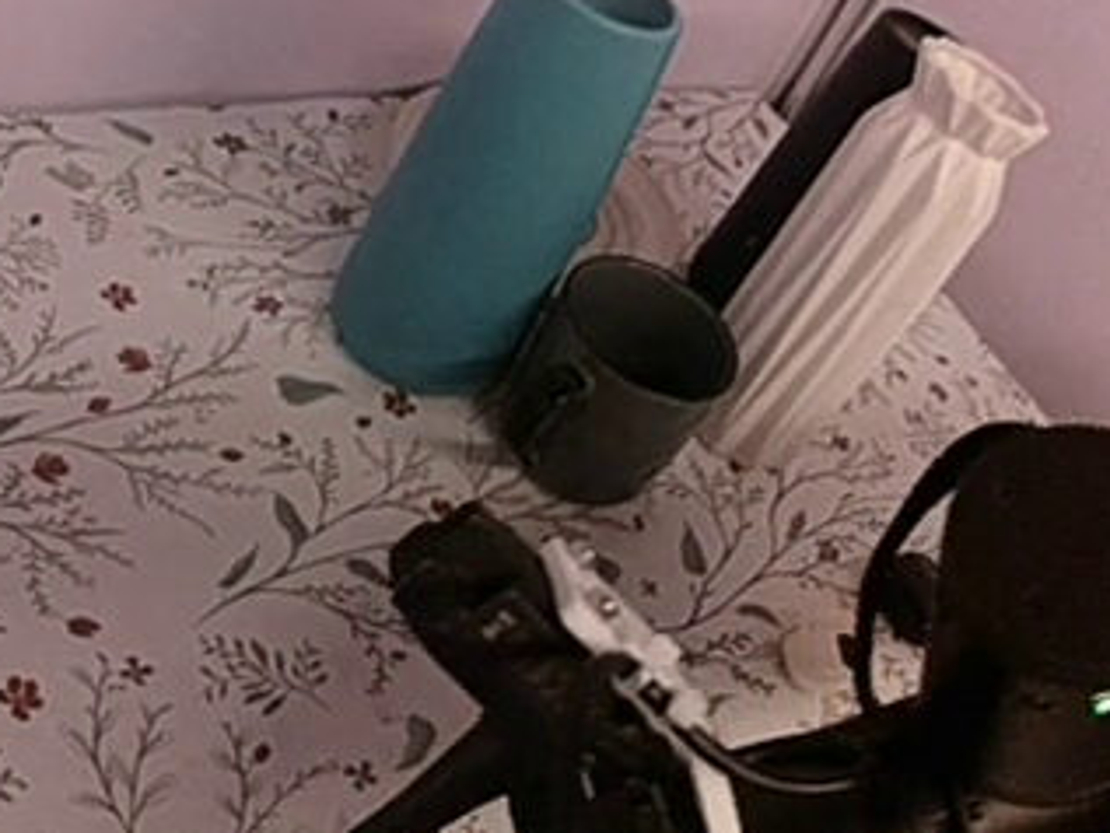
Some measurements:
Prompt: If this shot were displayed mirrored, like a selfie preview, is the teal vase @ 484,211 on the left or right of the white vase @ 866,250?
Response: right

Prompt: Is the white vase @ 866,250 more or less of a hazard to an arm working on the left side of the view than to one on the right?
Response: less

